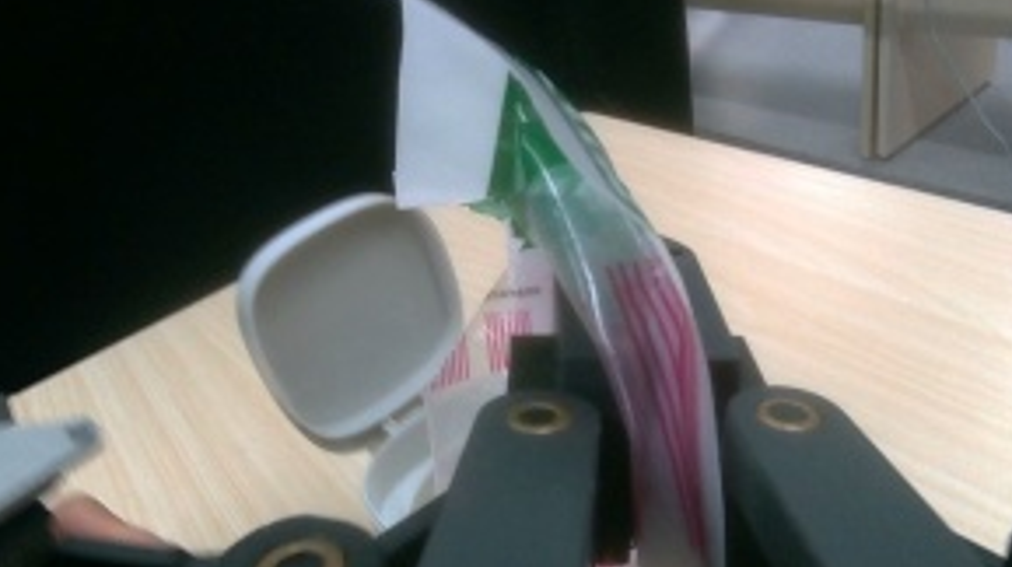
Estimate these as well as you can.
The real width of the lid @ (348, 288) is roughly 74 mm.
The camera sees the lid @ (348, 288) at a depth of 251 mm.
